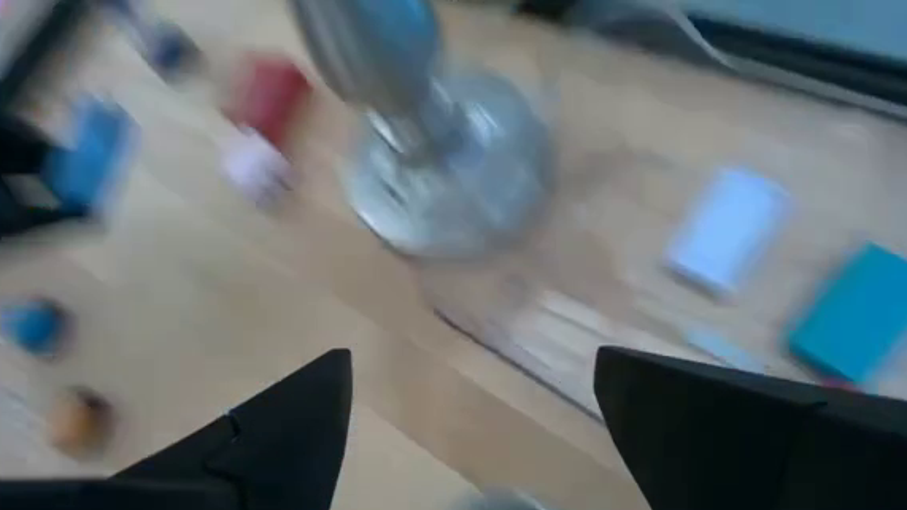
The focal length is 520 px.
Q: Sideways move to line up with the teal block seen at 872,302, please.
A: 0.194 m right
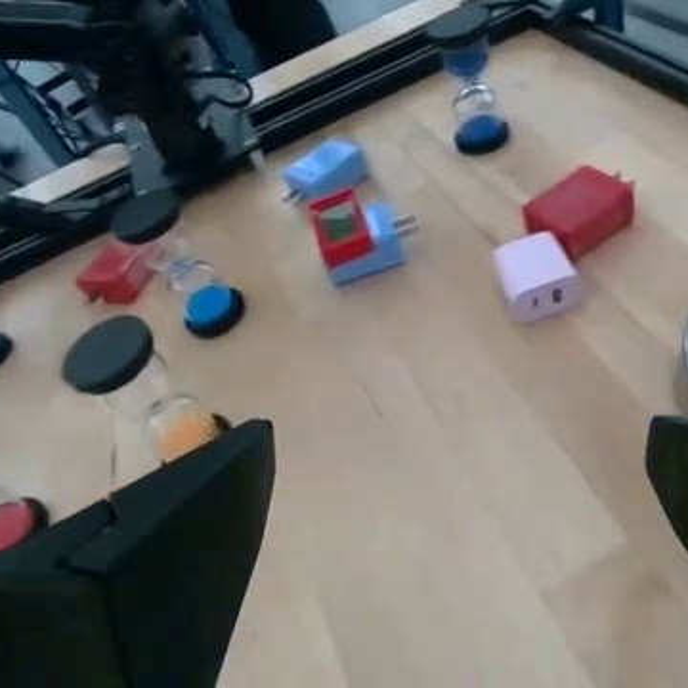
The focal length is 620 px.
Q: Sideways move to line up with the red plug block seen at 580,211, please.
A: 0.094 m right
